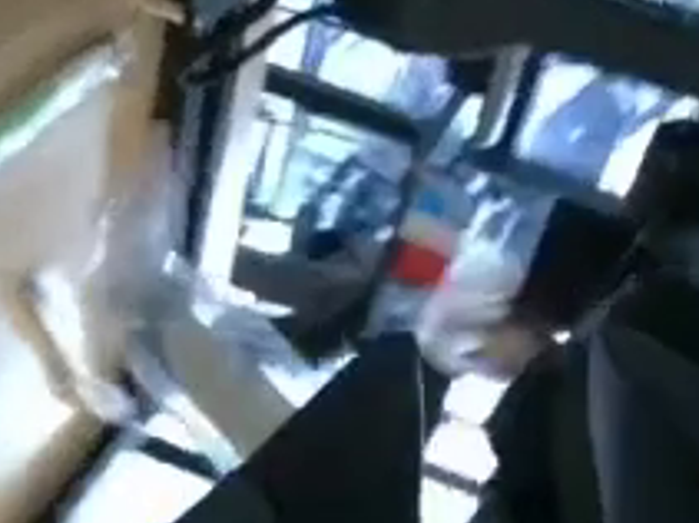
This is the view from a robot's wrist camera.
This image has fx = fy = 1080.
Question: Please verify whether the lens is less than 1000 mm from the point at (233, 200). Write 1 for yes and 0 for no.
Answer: 1

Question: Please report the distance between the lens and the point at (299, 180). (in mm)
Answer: Approximately 3137 mm.

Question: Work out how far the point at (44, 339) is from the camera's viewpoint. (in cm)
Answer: Approximately 59.2 cm.

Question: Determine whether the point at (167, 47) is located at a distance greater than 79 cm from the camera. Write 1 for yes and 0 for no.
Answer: 0

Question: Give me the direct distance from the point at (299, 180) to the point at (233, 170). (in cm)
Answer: Approximately 238.4 cm.

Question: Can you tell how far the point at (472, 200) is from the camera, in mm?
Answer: Approximately 2431 mm.

